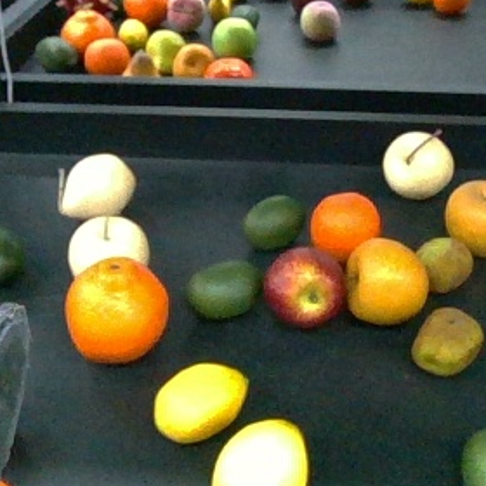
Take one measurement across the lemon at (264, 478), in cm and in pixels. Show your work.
Actual size ≈ 7.2 cm
Edges: (212, 478), (308, 478)
Apparent size = 308 − 212 = 96 px
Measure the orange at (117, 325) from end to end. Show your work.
Actual size ≈ 9.8 cm
Edges: (117, 257), (117, 363)
Apparent size = 363 − 257 = 106 px
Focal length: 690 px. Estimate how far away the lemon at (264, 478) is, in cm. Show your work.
Depth = focal length × actual size ÷ apparent size = 690 × 7.2 ÷ 96 = 51.8 cm
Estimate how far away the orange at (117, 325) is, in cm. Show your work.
Depth = focal length × actual size ÷ apparent size = 690 × 9.8 ÷ 106 = 63.8 cm
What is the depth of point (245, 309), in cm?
71.2
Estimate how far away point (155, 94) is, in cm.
114.4
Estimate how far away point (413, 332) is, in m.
0.693
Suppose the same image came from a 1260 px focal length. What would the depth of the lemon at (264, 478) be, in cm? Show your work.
Depth = focal length × actual size ÷ apparent size = 1260 × 7.2 ÷ 96 = 94.5 cm
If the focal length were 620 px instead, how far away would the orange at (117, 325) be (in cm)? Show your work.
Depth = focal length × actual size ÷ apparent size = 620 × 9.8 ÷ 106 = 57.3 cm
